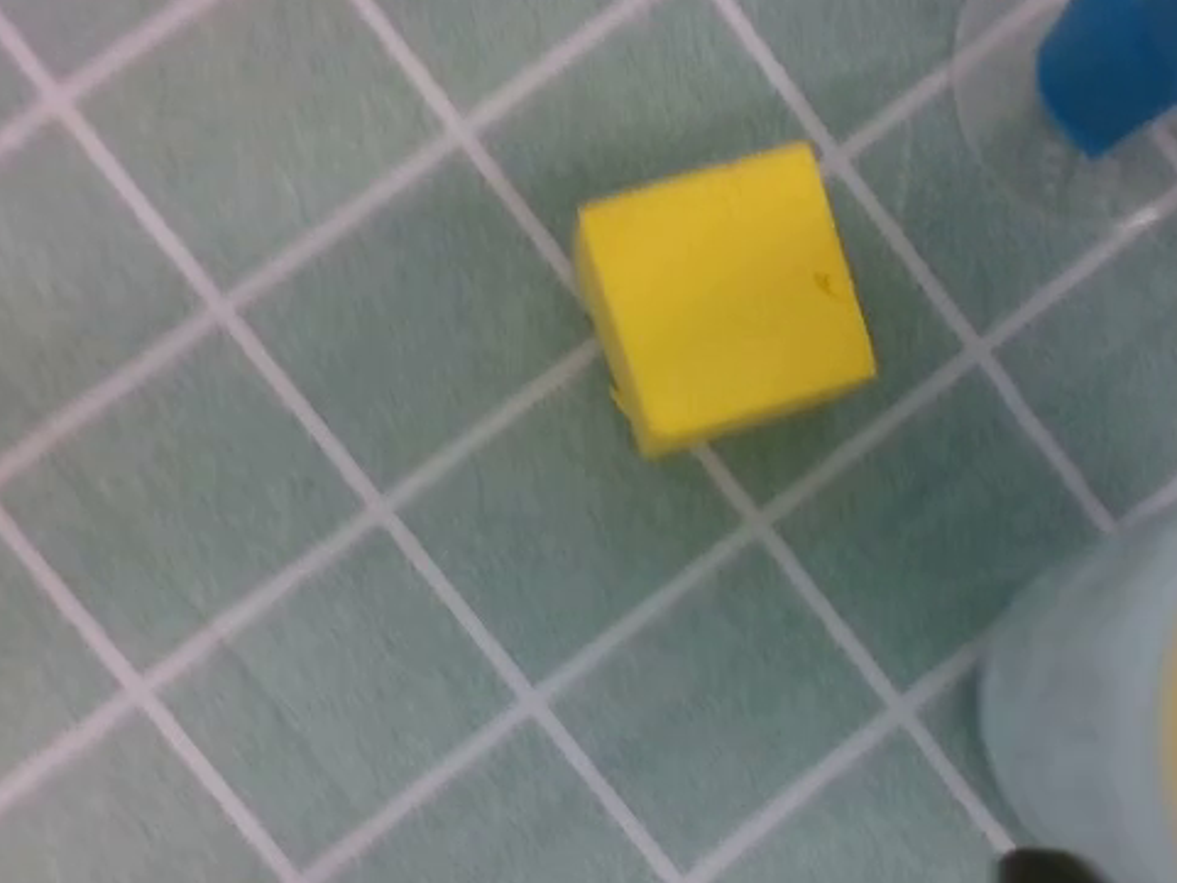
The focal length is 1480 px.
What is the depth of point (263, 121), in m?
0.256
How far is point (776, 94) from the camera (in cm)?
26.5
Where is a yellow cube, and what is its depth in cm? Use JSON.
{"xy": [715, 282], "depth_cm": 22.5}
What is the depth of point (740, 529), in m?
0.259
